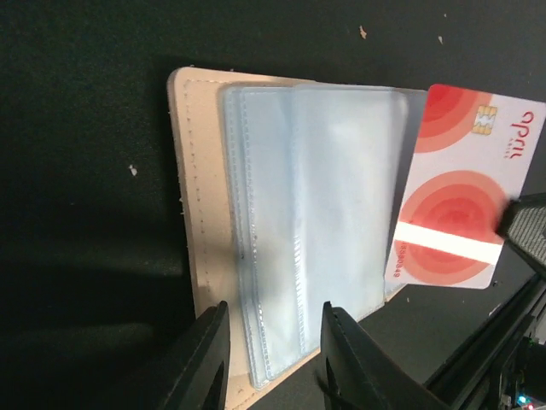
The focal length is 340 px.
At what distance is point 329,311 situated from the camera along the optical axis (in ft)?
0.301

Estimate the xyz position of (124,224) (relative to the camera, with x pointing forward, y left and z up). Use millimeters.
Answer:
(82, 37, -4)

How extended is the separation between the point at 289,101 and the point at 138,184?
0.052 m

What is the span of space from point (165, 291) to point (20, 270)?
0.033 m

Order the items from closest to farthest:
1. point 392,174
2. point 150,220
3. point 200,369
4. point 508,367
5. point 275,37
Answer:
point 200,369, point 150,220, point 275,37, point 392,174, point 508,367

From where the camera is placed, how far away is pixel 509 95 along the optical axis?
1.100 ft

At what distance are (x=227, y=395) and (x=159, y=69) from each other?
9.6 cm

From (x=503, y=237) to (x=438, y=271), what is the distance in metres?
0.031

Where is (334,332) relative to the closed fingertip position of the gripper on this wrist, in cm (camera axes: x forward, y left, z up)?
(-1.6, -1.4, 0.3)

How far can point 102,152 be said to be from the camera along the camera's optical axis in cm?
7.8

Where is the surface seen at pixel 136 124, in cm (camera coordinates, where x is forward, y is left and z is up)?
(8.3, 3.4, 2.1)

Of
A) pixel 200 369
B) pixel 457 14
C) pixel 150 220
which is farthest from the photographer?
pixel 457 14

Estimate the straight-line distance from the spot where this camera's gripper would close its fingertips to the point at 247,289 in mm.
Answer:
14

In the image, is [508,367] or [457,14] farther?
[508,367]

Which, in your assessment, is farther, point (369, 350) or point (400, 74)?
point (400, 74)

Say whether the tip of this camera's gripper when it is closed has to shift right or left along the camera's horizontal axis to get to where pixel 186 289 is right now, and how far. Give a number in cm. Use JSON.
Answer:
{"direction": "left", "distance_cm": 2.5}

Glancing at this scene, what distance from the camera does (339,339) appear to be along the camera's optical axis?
0.245 feet

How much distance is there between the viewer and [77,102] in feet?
0.241

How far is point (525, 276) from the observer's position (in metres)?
0.448

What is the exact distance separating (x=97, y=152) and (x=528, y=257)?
0.586 feet

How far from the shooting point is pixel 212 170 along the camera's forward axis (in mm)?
92

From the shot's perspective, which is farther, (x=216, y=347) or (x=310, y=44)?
(x=310, y=44)

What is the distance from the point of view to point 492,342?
1.151 feet

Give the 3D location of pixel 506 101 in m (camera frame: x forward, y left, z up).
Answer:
(0.134, -0.095, 0.043)

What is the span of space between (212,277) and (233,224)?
0.053ft

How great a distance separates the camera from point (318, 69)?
129 mm

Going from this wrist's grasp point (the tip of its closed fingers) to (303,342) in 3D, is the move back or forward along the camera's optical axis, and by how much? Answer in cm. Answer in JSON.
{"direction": "forward", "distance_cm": 2.7}
